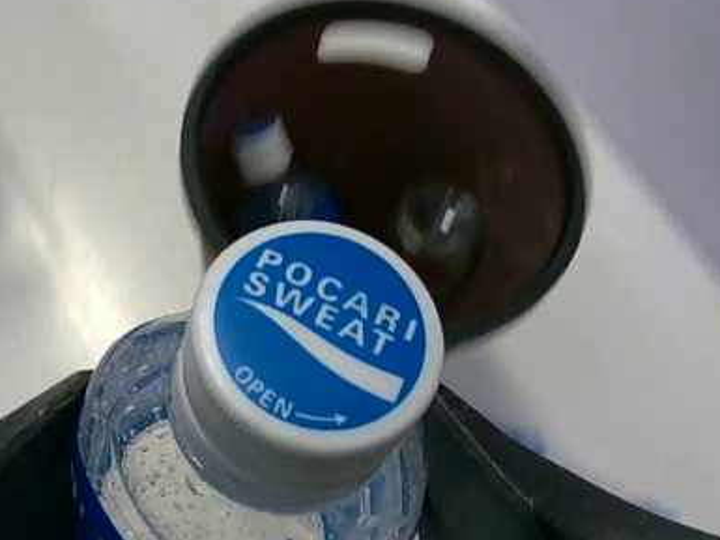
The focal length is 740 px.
point [395, 38] or the blue-labelled bottle located at [313, 344] farther away: point [395, 38]
distance from camera to point [689, 350]: 0.63 m
viewer distance to point [53, 60]: 0.62 m
depth excess of point [51, 101] over point [345, 307]: 0.51 m
point [113, 187] camera depth: 0.58 m
range to point [238, 266]: 0.09 m
point [51, 101] to point [238, 266] straight line: 0.59 m
